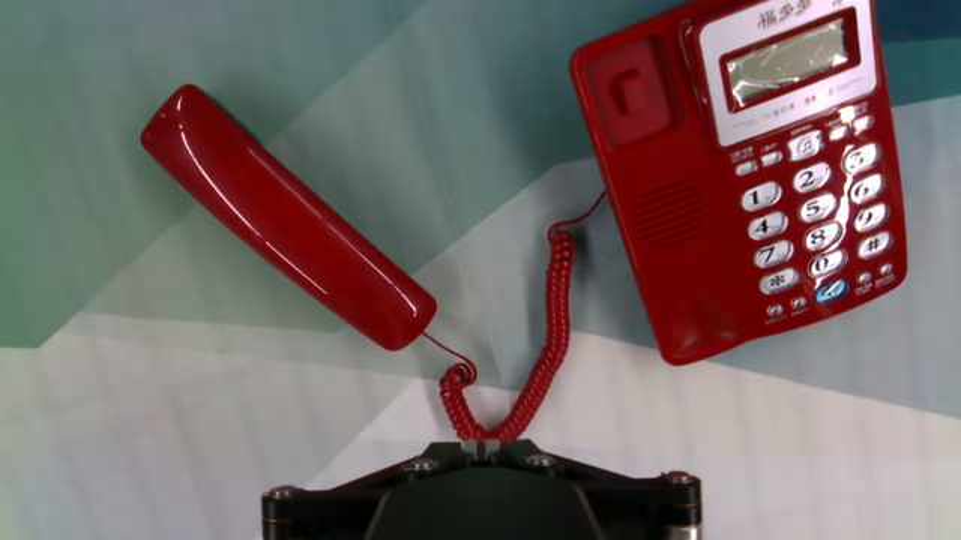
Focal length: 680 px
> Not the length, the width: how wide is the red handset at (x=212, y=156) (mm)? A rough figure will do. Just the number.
48
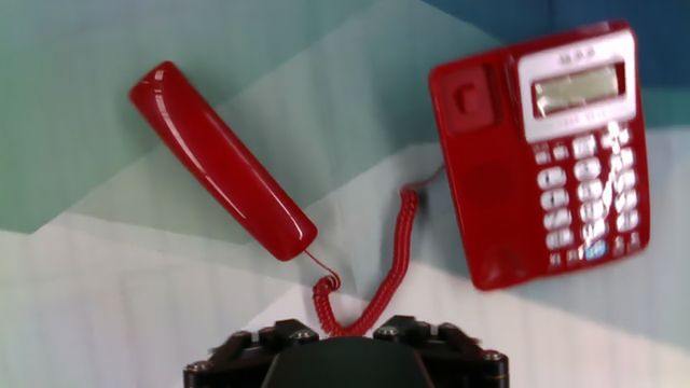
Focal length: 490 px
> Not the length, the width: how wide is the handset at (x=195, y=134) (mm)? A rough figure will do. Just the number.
49
